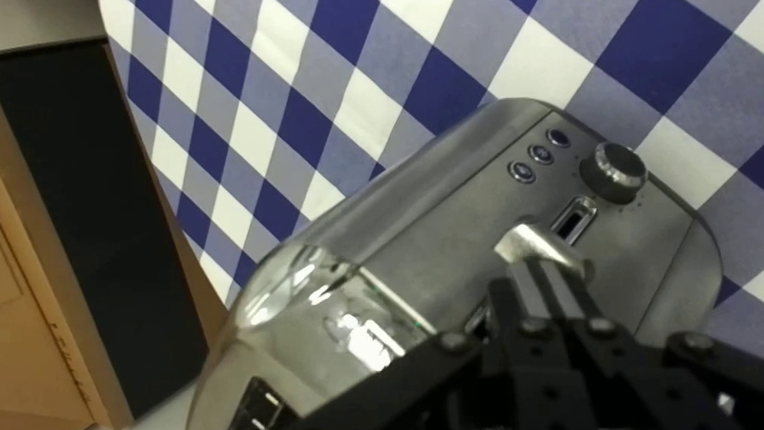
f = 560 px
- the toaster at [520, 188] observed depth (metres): 0.221
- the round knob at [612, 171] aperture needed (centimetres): 2.4
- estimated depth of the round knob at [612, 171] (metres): 0.232
